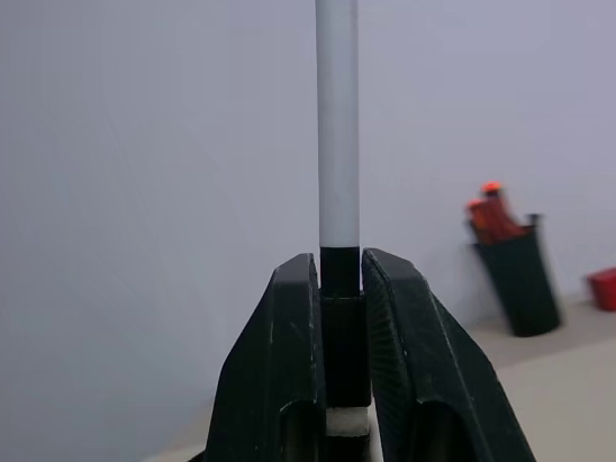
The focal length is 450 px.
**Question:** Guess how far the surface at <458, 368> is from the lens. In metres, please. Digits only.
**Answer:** 0.064

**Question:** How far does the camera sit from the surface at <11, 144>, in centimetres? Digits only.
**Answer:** 80.0

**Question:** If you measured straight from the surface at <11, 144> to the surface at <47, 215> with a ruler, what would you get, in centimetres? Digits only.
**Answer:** 15.0

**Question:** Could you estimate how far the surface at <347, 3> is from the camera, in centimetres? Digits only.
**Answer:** 9.1

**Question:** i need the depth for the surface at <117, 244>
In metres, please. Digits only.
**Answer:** 0.778

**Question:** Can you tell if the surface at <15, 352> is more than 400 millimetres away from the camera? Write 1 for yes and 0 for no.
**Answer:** 1

